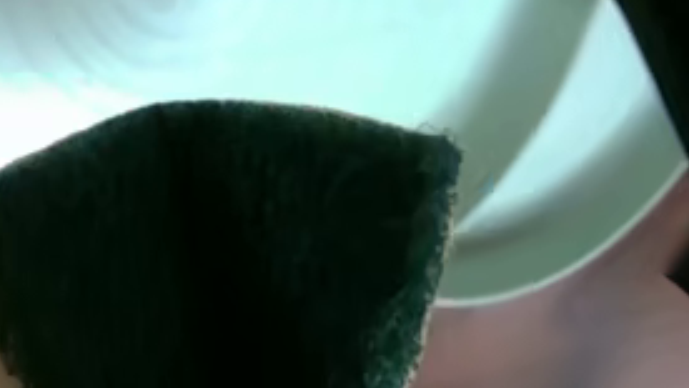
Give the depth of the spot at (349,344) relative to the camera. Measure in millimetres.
Roughly 76 mm.

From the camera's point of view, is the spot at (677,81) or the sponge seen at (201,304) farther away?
The spot at (677,81).

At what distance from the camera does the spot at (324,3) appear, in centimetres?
Roughly 18.9 cm.

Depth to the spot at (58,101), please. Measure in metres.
Roughly 0.170 m.

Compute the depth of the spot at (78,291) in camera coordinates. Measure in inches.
Roughly 2.8 in.

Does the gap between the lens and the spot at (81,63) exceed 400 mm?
No.

